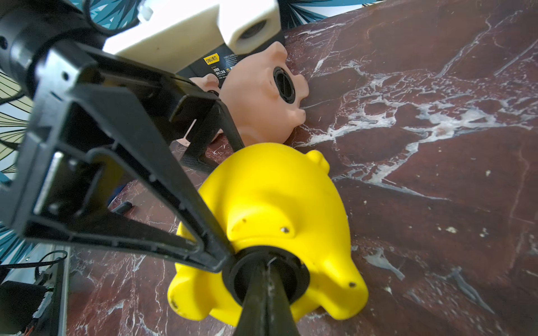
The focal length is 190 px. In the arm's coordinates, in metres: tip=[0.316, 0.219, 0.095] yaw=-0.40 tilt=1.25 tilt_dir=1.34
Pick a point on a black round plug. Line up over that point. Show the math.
Black round plug: at (294, 272)
Spot straight below the gripper: (265, 273)
Error right in the image ≈ 0.015 m
Error up in the image ≈ -0.002 m
Image right, in the arm's axes = (cos(yaw), sin(yaw)) = (cos(-0.40), sin(-0.40)) = (0.921, -0.389)
Image up, in the arm's axes = (-sin(yaw), cos(yaw)) = (0.389, 0.921)
Move = error right * image right + error up * image up = 0.015 * (0.921, -0.389) + (-0.002) * (0.389, 0.921) = (0.013, -0.008) m
Goal = tip + move = (0.316, 0.219) + (0.013, -0.008) = (0.329, 0.211) m
Distance to move = sqrt(0.013^2 + (-0.008)^2) = 0.015 m
Already lined up (within 0.02 m)? 0.015 < 0.02, so yes
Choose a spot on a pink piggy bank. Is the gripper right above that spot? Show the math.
Pink piggy bank: at (262, 116)
Spot straight below the gripper: (265, 273)
Error right in the image ≈ -0.011 m
Error up in the image ≈ 0.149 m
Image right, in the arm's axes = (cos(yaw), sin(yaw)) = (cos(-0.40), sin(-0.40)) = (0.921, -0.389)
Image up, in the arm's axes = (-sin(yaw), cos(yaw)) = (0.389, 0.921)
Move = error right * image right + error up * image up = -0.011 * (0.921, -0.389) + 0.149 * (0.389, 0.921) = (0.048, 0.142) m
Goal = tip + move = (0.316, 0.219) + (0.048, 0.142) = (0.364, 0.361) m
Distance to move = sqrt(0.048^2 + 0.142^2) = 0.150 m
Lined up (within 0.02 m)? 0.150 >= 0.02, so no
